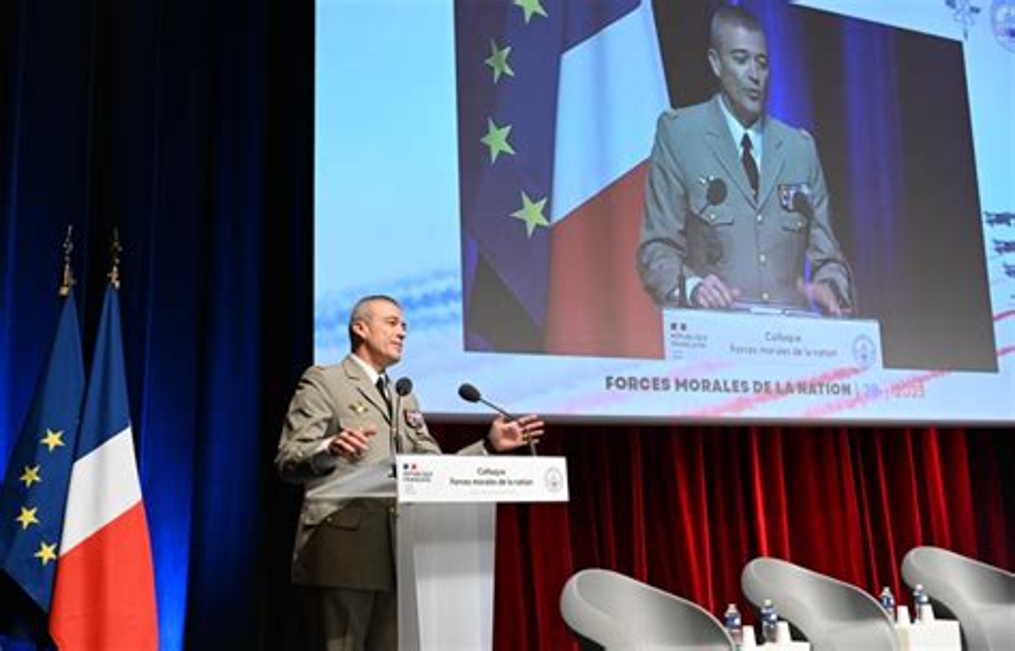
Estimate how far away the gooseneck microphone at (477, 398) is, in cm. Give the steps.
Edge pixels: (459, 385), (537, 449)
Real span across the view: about 23.3 cm
Span in the image = sqrt((537 - 459)^2 + (449 - 385)^2) = 101 px
Focal length: about 1140 px
Depth = focal length * real span / span in the image = 1140 * 23.3 / 101 = 263.0 cm
